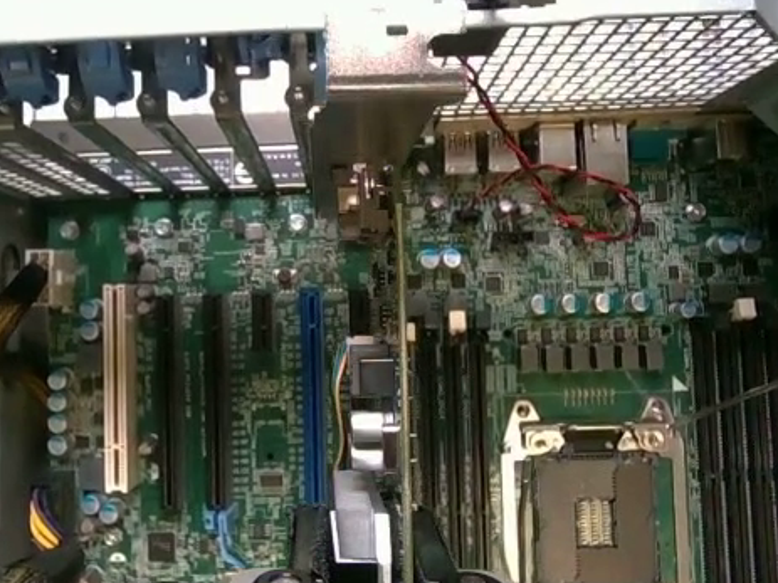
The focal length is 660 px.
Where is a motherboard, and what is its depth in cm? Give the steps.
Position in the image: (565, 351)
Edges: (51, 393), (767, 383)
Size in pixels = sqrt((767 - 51)^2 + (393 - 383)^2) = 716 px
Real size: about 30.1 cm
Depth = focal length * real size / size in pixels = 660 * 30.1 / 716 = 27.7 cm
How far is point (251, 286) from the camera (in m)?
0.287
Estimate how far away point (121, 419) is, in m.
0.271
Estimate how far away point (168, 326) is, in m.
0.280
